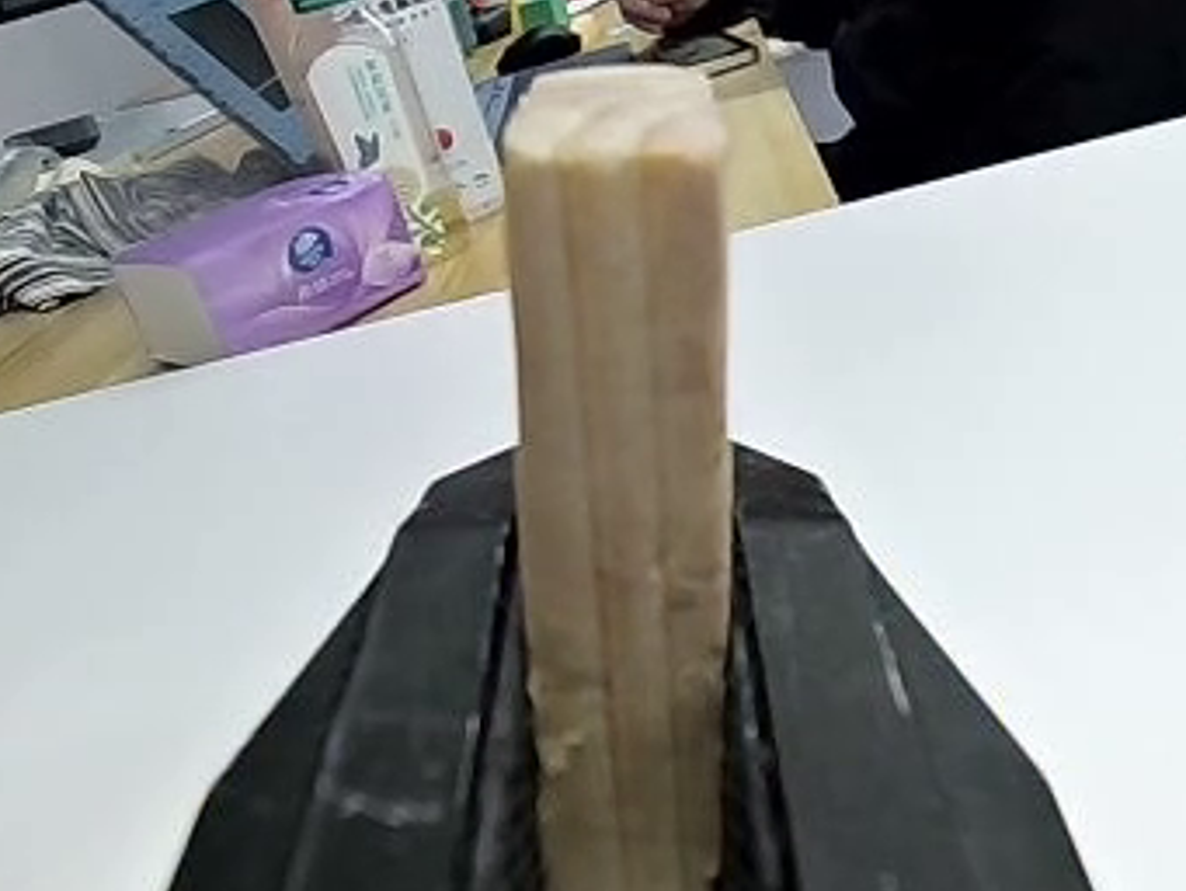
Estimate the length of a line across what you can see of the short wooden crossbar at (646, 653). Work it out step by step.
Physical size ≈ 1.3 cm
Edge pixels: (530, 656), (725, 651)
Size in the image = √((725 − 530)² + (656 − 651)²) = 195 px
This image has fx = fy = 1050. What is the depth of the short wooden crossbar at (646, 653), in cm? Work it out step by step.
Depth = focal length × physical size / size in the image = 1050 × 1.3 / 195 = 7.0 cm
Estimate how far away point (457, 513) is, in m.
0.079
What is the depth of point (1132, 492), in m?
0.248
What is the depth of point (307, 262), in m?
0.534
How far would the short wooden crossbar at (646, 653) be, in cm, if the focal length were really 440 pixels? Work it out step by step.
Depth = focal length × physical size / size in the image = 440 × 1.3 / 195 = 2.9 cm
